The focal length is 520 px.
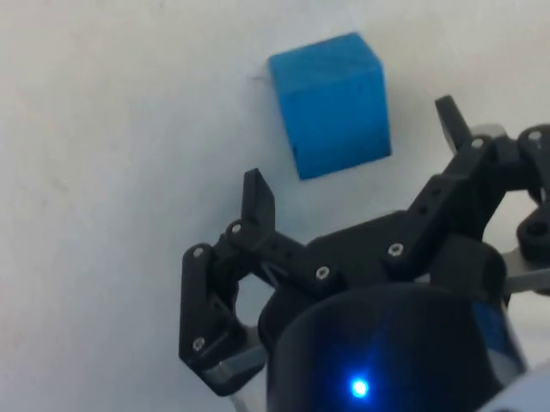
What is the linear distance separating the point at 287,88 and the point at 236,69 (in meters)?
0.05

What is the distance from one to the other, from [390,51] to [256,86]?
0.245 ft

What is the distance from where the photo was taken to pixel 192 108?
0.941ft

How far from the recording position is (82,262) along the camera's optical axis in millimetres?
340

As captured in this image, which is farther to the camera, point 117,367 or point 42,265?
point 117,367

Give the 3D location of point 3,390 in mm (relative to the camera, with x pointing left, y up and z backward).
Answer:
(210, -135, -404)

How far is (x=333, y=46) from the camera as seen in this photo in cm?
26.4

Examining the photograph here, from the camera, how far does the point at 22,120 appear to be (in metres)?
0.28

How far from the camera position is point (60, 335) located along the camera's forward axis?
0.38 m

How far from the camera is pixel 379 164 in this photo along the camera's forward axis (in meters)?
0.33

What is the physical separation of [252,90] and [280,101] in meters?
0.05

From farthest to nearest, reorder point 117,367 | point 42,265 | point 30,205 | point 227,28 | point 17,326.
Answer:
point 117,367 → point 17,326 → point 42,265 → point 30,205 → point 227,28

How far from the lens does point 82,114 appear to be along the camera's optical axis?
0.921ft

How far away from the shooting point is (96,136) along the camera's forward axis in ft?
0.95

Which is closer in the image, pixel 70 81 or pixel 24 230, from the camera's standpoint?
pixel 70 81

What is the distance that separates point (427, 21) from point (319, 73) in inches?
2.97

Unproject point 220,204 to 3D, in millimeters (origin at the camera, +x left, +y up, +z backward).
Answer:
(36, 7, -328)

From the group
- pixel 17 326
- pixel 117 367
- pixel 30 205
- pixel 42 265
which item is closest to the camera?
pixel 30 205

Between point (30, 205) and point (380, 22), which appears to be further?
point (30, 205)

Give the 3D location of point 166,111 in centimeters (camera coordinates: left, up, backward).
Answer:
(6.0, 5.7, -28.6)

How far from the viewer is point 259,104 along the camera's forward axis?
0.29m

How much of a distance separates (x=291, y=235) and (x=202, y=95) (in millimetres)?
116

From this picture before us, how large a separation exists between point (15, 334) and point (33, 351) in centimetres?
2.1
